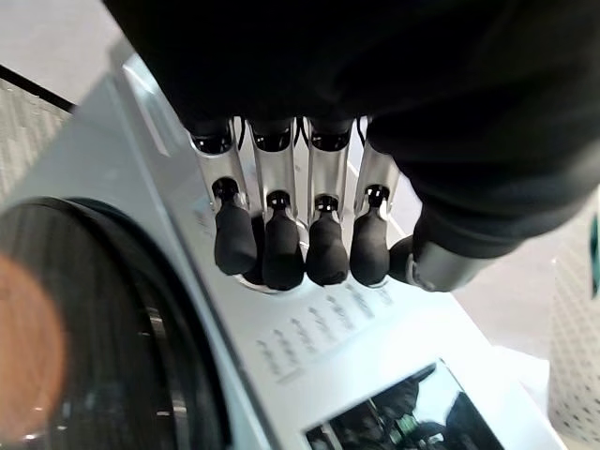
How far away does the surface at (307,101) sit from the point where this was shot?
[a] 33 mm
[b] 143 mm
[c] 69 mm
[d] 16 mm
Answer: c
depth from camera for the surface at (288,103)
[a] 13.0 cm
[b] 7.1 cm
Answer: b
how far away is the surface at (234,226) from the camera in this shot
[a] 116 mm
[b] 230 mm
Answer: a
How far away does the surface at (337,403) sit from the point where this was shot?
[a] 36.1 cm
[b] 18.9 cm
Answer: b
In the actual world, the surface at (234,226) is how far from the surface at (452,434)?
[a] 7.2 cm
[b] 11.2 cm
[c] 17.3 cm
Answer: c
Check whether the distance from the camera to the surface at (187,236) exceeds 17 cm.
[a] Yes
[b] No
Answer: a
